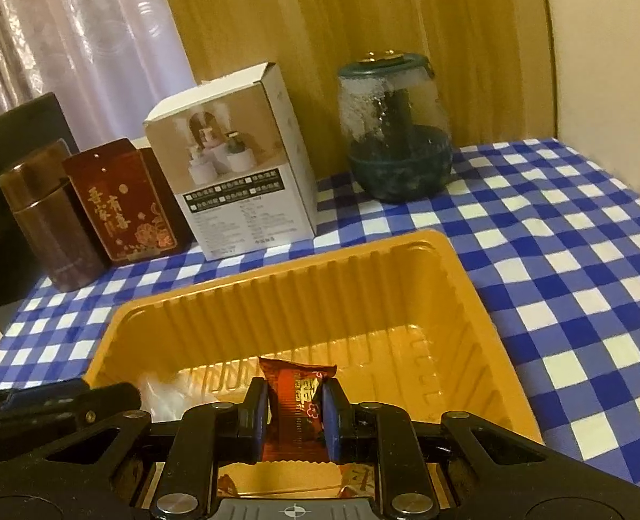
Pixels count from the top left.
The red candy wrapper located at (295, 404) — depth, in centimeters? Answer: 13.1 centimeters
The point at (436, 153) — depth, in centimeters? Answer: 43.0 centimeters
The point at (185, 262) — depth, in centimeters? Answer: 48.0 centimeters
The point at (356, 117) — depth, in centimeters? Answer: 41.6 centimeters
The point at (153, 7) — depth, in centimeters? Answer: 105.3 centimeters
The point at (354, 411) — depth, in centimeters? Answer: 9.7 centimeters
